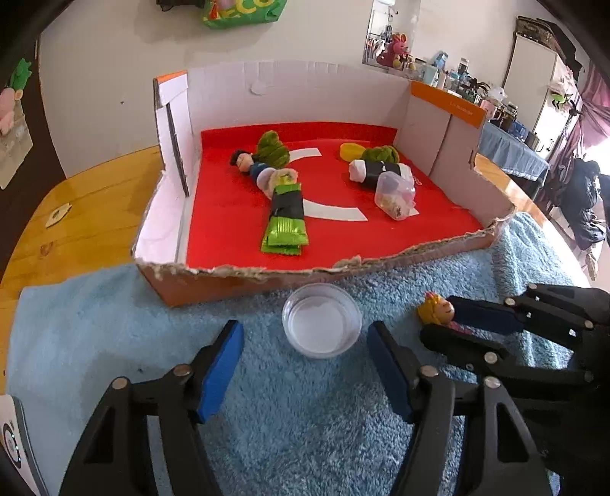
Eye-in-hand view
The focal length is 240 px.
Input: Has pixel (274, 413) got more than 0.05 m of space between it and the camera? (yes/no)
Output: yes
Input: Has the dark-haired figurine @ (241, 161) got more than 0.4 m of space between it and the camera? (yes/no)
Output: no
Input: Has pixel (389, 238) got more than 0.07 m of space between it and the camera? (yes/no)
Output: yes
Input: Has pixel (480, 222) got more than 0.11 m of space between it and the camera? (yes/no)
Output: yes
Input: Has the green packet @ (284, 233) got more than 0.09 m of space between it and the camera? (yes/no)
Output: yes
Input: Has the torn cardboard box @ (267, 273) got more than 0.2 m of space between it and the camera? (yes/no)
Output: no
